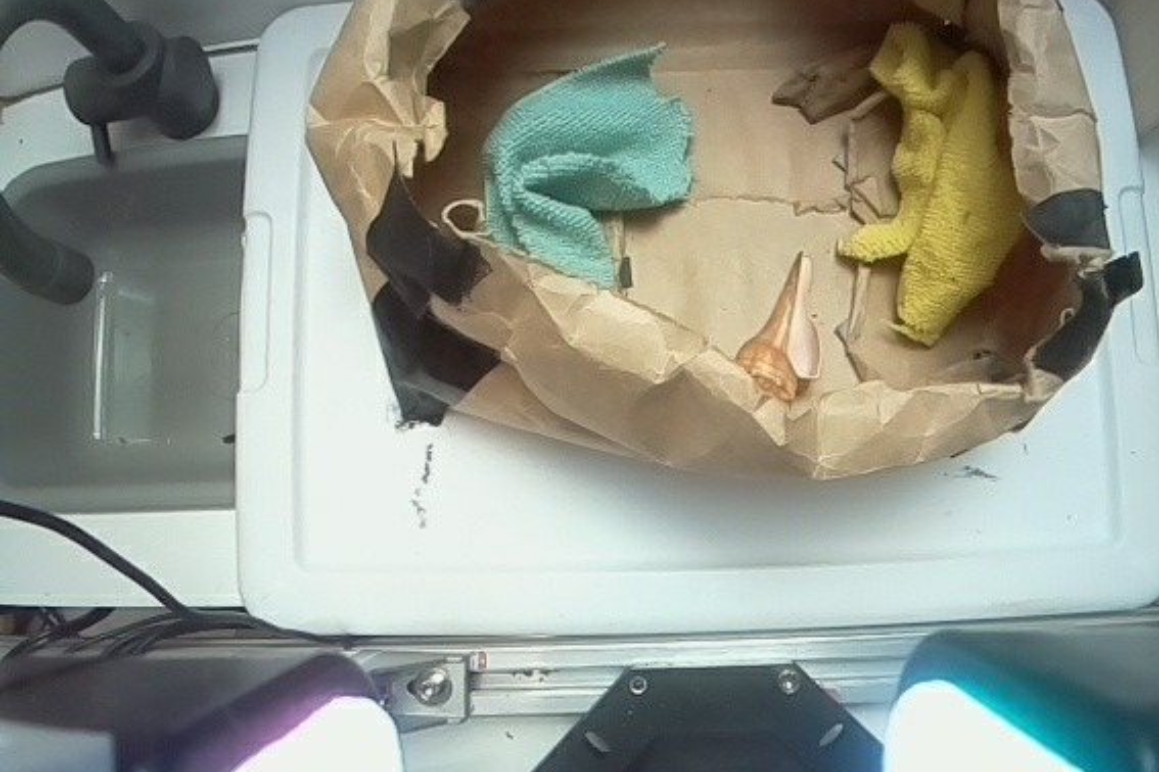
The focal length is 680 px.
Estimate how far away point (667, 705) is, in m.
0.265
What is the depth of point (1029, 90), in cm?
19.5
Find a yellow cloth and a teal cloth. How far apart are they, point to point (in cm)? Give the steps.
Yellow cloth: pixel (955, 223), depth ~ 24.9 cm
Teal cloth: pixel (593, 141), depth ~ 27.7 cm
Difference across the image ~ 14.4 cm
Depth difference = 27.7 - 24.9 = 2.8 cm
Distance = sqrt(difference across the image**2 + depth difference**2) = sqrt(14.4**2 + 2.8**2) = 14.7 cm
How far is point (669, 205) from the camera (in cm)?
29.9
